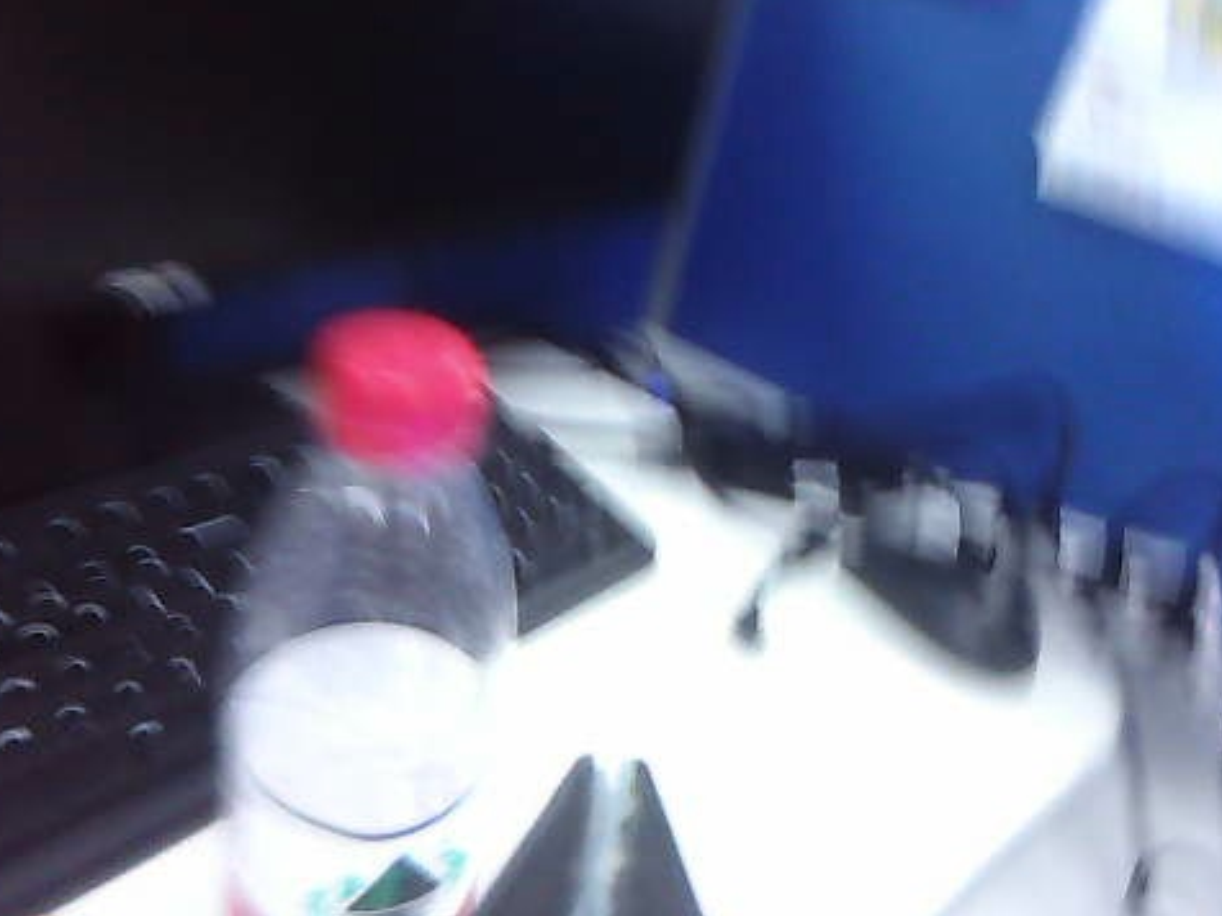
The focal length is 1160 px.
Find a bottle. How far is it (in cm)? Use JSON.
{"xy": [374, 634], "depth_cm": 24.0}
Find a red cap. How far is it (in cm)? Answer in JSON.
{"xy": [402, 384], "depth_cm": 23.7}
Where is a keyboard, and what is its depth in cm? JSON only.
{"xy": [52, 629], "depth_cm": 41.2}
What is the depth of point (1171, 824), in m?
0.518
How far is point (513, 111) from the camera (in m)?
0.535
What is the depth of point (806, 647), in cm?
53.3
